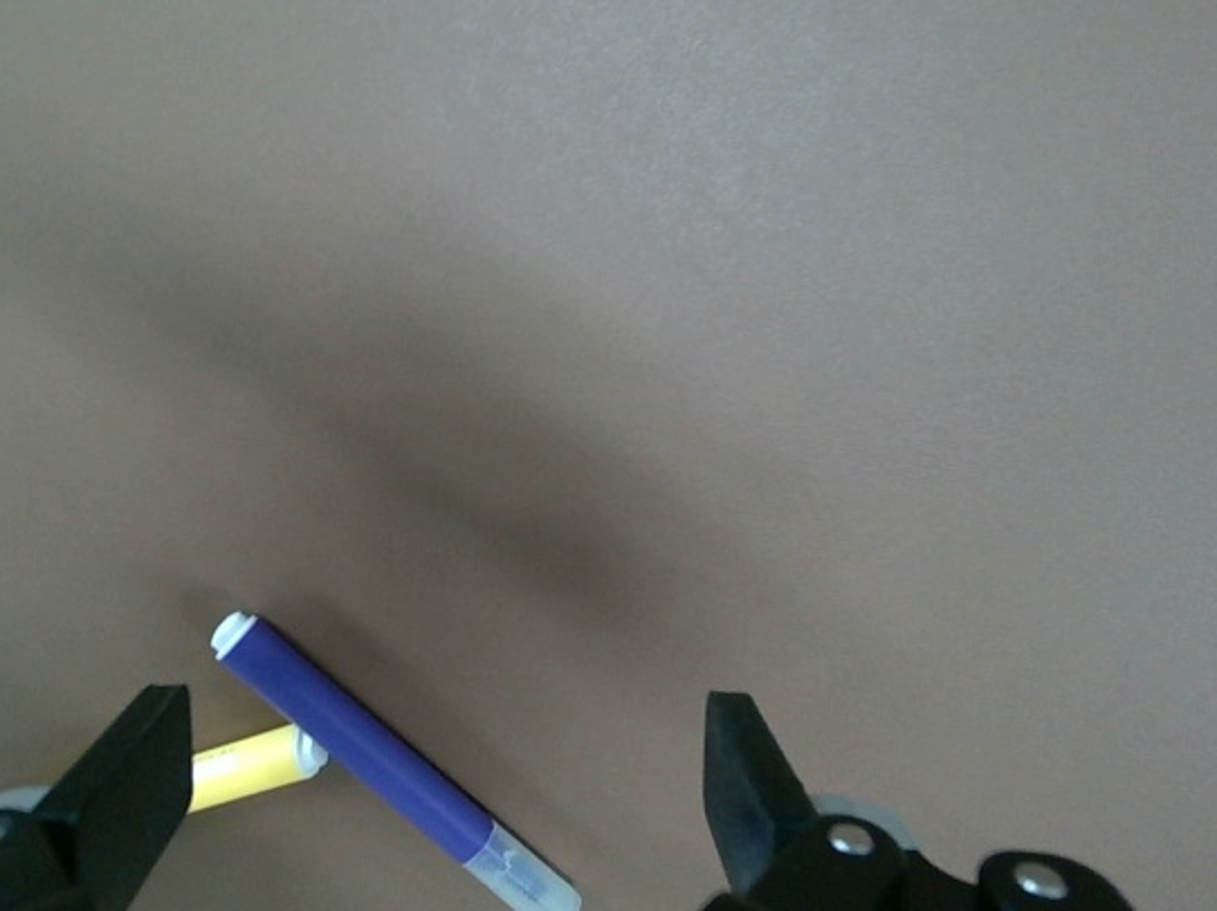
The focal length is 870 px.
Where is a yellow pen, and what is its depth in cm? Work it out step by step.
Position in the image: (252, 768)
Edges: (244, 739), (261, 793)
Size in the image = sqrt((261 - 244)^2 + (793 - 739)^2) = 57 px
Actual size ≈ 1.6 cm
Depth = focal length * actual size / size in the image = 870 * 1.6 / 57 = 24.4 cm
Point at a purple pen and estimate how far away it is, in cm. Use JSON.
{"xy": [376, 759], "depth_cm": 24.6}
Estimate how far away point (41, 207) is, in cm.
23.2
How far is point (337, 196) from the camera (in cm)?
22.7
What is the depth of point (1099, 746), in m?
0.243
